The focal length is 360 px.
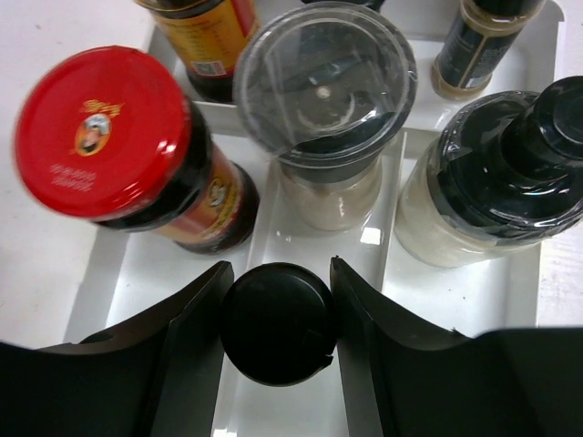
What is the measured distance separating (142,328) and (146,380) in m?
0.02

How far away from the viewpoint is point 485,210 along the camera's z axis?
12.7 centimetres

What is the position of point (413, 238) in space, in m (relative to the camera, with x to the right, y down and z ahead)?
(0.069, 0.009, 0.206)

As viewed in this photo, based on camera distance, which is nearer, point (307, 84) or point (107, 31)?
point (307, 84)

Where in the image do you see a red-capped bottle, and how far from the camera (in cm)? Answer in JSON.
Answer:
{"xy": [100, 132], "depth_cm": 12.5}

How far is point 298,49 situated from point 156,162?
6.2 cm

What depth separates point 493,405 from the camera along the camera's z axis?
35 mm

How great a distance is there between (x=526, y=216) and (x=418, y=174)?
52 millimetres

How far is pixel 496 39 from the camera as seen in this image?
0.630ft

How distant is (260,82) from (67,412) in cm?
10.7

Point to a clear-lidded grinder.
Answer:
(323,91)

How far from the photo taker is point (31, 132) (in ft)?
0.42

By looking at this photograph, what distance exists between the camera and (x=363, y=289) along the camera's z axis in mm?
107

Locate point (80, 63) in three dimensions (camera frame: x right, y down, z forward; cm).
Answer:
(-7.9, -5.9, 13.2)

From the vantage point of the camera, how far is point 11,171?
0.29 m

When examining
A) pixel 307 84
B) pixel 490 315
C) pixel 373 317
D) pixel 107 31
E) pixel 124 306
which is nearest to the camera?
pixel 373 317

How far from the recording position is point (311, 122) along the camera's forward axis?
11.7cm

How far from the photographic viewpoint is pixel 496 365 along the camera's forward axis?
0.03m

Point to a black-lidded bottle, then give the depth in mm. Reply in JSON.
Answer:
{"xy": [278, 323], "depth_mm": 116}

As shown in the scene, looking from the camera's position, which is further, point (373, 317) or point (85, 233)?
point (85, 233)
